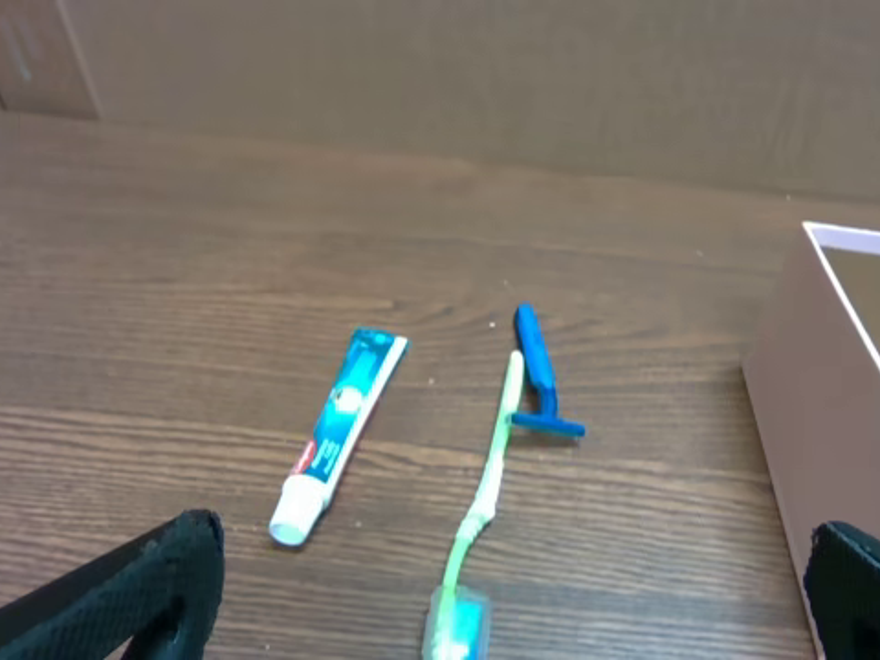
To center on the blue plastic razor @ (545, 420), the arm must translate right.
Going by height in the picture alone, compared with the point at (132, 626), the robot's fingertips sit higher.
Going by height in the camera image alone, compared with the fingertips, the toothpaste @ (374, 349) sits higher.
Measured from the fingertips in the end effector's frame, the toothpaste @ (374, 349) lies 3.4 inches to the left, 3.5 inches down and 9.2 inches forward.
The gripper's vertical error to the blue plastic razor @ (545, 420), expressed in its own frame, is 4.3 inches down.
